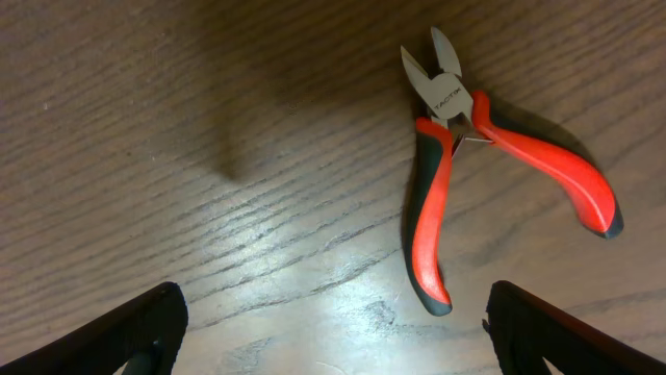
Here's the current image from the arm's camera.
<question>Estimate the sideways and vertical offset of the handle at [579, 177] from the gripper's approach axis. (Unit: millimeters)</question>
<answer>To line the gripper up with the handle at [579, 177] in its own frame, it should move 89 mm right and 24 mm up.</answer>
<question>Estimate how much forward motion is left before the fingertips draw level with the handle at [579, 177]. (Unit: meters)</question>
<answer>Close to 0.039 m.</answer>
